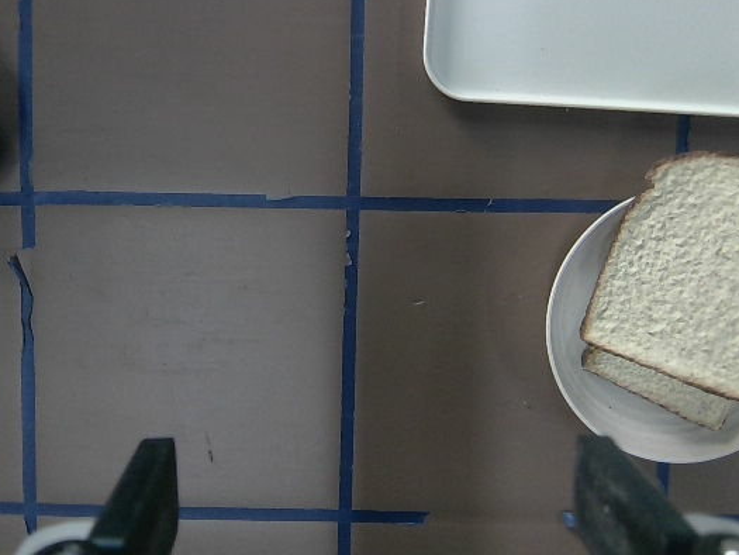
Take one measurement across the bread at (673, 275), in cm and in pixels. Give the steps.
Physical span ≈ 14.7 cm
Edge pixels: (673, 158), (673, 376)
Span in pixels = 376 - 158 = 218 px
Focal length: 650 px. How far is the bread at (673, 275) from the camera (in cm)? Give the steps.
Depth = focal length · physical span / span in pixels = 650 · 14.7 / 218 = 43.8 cm
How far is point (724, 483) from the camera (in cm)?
49.5
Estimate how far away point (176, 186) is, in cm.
48.3
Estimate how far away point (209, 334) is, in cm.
48.9
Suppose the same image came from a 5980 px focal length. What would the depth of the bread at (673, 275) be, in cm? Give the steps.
Depth = focal length · physical span / span in pixels = 5980 · 14.7 / 218 = 403.2 cm
